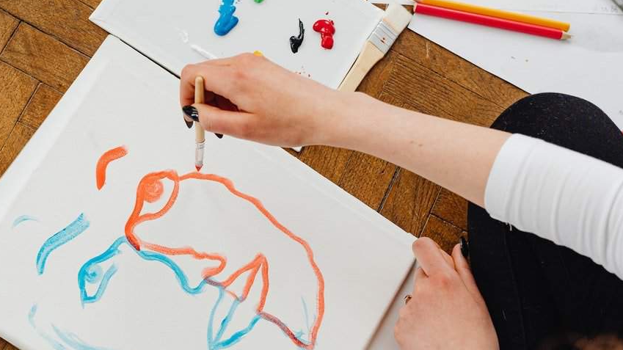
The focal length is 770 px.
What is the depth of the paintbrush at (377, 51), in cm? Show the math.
Edge pixels: (403, 6), (351, 91)
True size across the view ≈ 12.2 cm
Apparent size = √((403 − 351)² + (91 − 6)²) = 100 px
Depth = focal length × true size ÷ apparent size = 770 × 12.2 ÷ 100 = 93.9 cm
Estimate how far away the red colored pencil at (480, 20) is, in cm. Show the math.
Edge pixels: (412, 8), (567, 36)
True size across the view ≈ 19.4 cm
Apparent size = √((567 − 412)² + (36 − 8)²) = 158 px
Depth = focal length × true size ÷ apparent size = 770 × 19.4 ÷ 158 = 94.5 cm
